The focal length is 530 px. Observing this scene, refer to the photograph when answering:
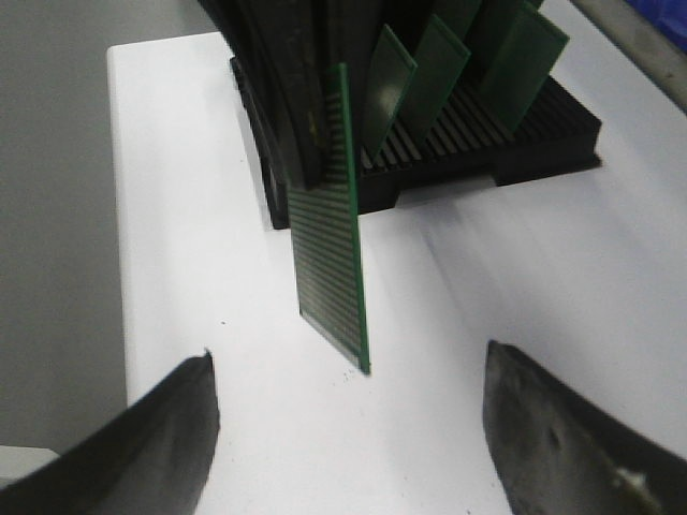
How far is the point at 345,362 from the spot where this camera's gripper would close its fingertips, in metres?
0.21

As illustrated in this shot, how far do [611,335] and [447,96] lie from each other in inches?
7.46

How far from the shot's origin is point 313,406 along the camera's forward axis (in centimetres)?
30.7

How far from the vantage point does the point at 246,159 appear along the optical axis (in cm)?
42.6

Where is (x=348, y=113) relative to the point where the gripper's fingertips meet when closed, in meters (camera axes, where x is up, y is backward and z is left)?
(0.066, -0.021, 0.001)

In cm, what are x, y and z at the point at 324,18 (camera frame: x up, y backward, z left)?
(5.7, -13.5, 0.4)

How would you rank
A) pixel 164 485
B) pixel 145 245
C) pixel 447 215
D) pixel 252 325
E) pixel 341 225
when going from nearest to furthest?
pixel 164 485 → pixel 341 225 → pixel 252 325 → pixel 145 245 → pixel 447 215

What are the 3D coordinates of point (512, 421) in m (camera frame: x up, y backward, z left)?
(-0.033, -0.099, -0.032)

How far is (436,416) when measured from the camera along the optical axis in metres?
0.30

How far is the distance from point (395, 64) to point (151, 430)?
316mm

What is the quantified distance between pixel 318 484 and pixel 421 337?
0.11 metres

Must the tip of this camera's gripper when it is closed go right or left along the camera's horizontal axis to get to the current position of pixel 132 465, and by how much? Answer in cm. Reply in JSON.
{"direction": "left", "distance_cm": 3.2}

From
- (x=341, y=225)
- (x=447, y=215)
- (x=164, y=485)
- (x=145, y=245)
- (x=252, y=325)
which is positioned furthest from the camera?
(x=447, y=215)

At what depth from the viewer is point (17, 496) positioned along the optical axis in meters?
0.07

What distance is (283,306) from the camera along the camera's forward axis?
1.133 ft

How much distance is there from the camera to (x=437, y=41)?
37.5 centimetres

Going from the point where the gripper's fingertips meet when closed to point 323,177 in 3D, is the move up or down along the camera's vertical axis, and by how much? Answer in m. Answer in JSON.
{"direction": "up", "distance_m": 0.051}

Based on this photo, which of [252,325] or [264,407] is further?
[252,325]

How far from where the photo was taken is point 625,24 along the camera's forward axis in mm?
518

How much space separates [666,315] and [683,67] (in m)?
0.25

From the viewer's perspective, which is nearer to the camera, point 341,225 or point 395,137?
point 341,225

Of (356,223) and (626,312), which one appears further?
(626,312)

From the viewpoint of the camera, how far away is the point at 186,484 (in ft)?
0.31

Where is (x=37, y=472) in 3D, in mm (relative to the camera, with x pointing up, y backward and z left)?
(-31, -73, 42)

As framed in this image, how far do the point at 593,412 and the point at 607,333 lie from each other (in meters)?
0.29

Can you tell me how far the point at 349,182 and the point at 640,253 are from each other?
31.9cm

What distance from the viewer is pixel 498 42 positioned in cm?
42.8
